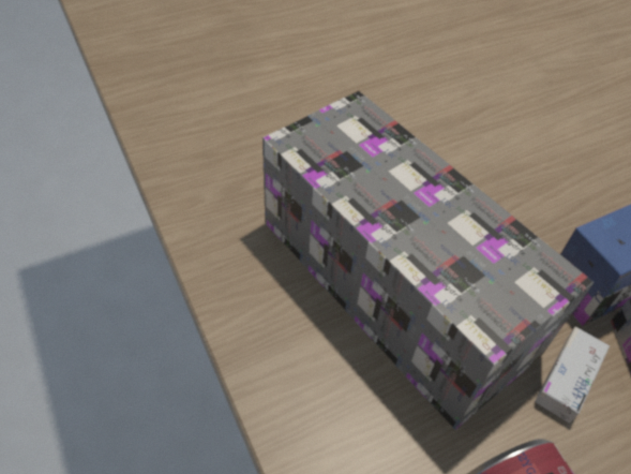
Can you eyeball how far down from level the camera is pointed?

roughly 52 degrees

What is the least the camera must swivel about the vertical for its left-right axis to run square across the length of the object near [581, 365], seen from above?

roughly 32 degrees

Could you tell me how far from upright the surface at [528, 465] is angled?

roughly 89 degrees

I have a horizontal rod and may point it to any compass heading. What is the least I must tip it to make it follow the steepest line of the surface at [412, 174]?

roughly 0 degrees

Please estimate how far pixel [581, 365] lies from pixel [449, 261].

roughly 150mm

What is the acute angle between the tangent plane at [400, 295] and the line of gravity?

roughly 0 degrees

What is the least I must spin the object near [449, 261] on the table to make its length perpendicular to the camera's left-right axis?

roughly 41 degrees

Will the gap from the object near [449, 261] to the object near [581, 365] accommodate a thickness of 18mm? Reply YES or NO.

NO

